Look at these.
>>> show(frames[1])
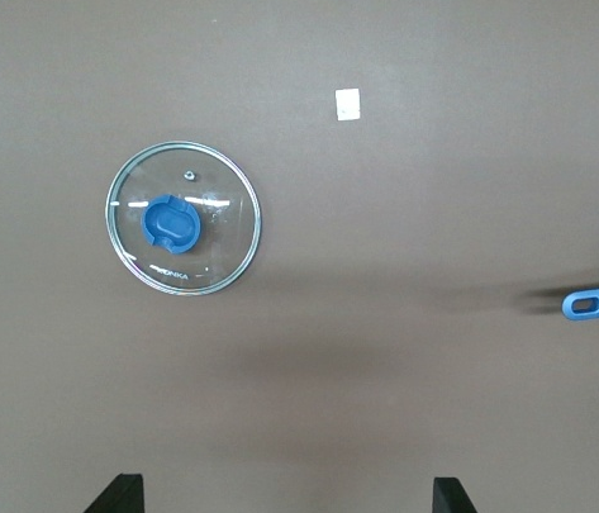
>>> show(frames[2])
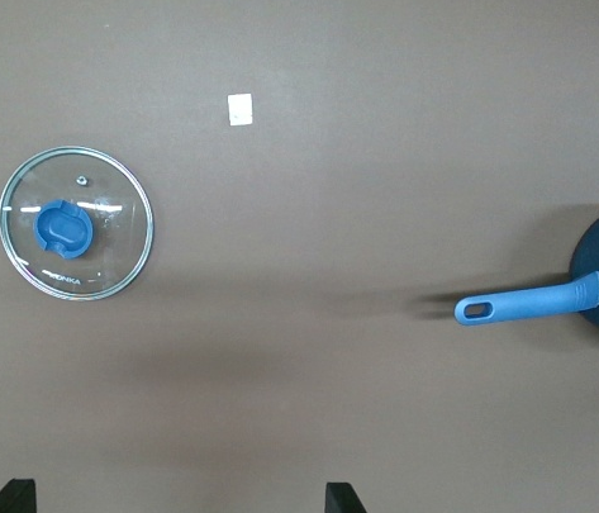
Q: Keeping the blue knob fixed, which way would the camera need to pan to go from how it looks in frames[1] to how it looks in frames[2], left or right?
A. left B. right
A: B
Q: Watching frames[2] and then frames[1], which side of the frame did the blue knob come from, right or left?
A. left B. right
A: A
